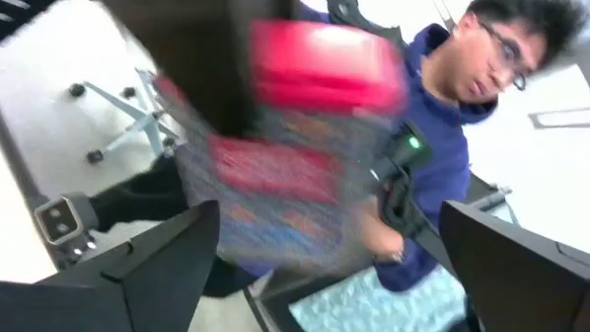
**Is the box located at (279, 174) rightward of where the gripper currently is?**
No.

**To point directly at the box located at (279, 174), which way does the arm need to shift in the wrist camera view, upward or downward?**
In the wrist camera image, pointing straight at the box located at (279, 174) requires the gripper to move up.

